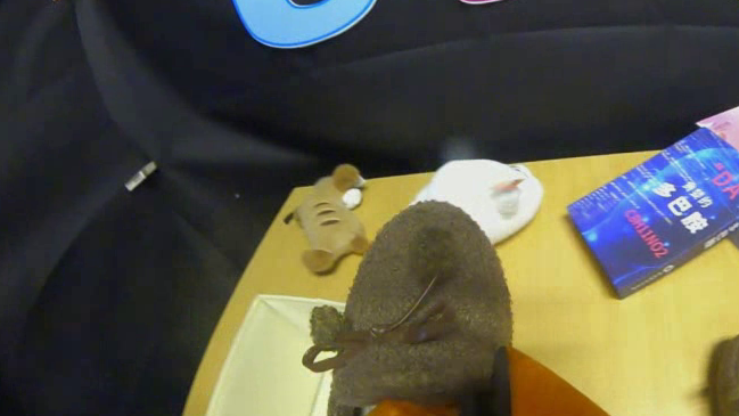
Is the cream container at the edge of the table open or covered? The cream container is open at the top.
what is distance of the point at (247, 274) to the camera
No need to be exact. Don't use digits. seventy-four centimetres
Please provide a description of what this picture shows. A fuzzy brown shoe or slipper is seen at the gripper above a wooden table holding a brown plush toy, a white item, a cream container and a blue book or box, with dark fabric behind.
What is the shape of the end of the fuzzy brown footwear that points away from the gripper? Broad and rounded
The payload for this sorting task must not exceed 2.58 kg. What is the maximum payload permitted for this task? 2.58 kg
